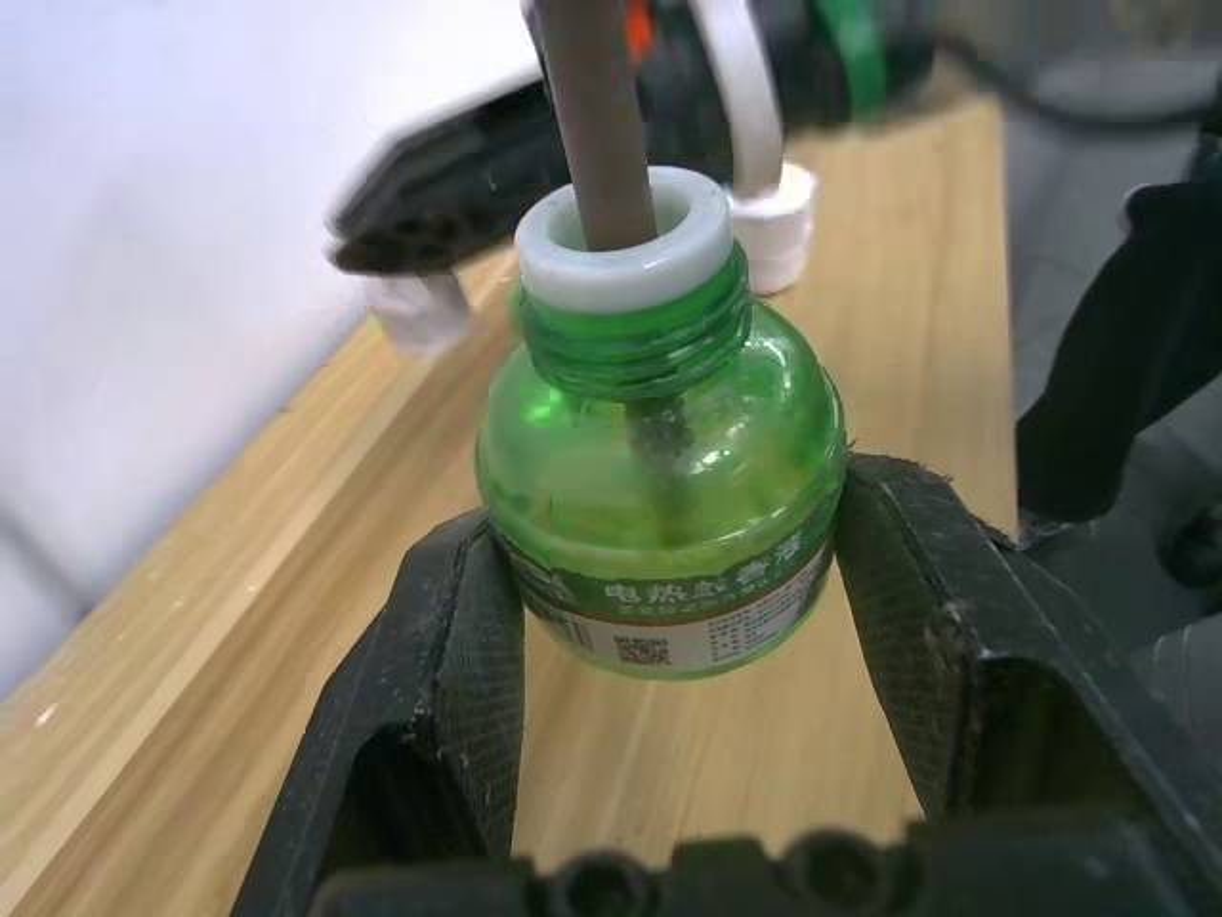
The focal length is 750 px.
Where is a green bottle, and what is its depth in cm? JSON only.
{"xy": [659, 453], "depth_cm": 7.7}
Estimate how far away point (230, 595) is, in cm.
22.9
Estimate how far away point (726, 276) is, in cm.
7.2
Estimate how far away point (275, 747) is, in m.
0.20
